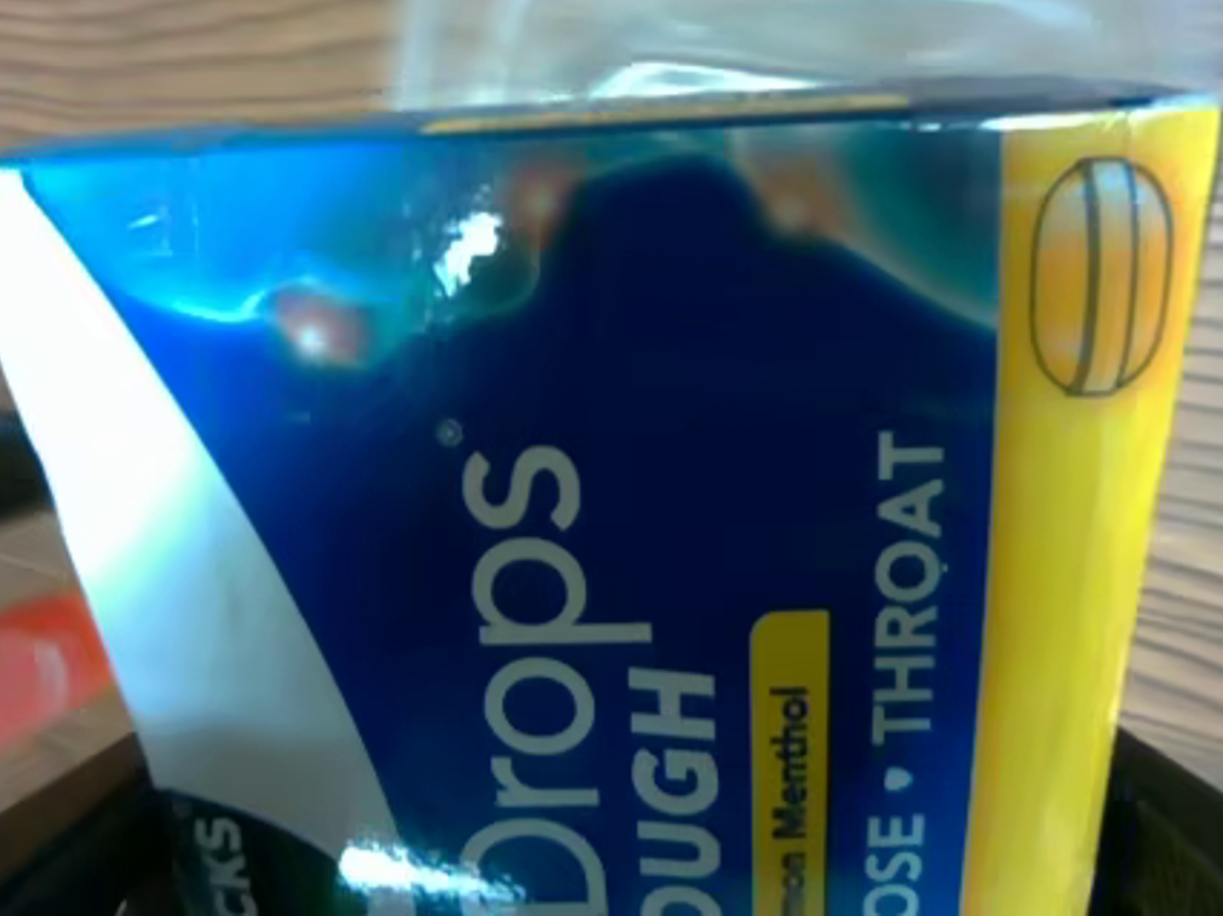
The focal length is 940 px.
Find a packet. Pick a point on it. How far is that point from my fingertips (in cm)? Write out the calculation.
Where the fingertips would meet: pixel (621, 737), depth: about 9.5 cm
Packet: pixel (595, 426), depth: about 5.8 cm
Forward = object depth - fingertip depth = 5.8 - 9.5 = -3.7 cm
Right of the fingertips: about -0.2 cm
Down from the fingertips: about -3.3 cm
Distance = sqrt(forward^2 + right^2 + down^2) = sqrt((-3.7)^2 + (-0.2)^2 + (-3.3)^2) = 5.0 cm
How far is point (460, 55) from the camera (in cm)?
26.3
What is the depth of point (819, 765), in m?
0.06
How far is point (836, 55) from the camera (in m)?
0.24
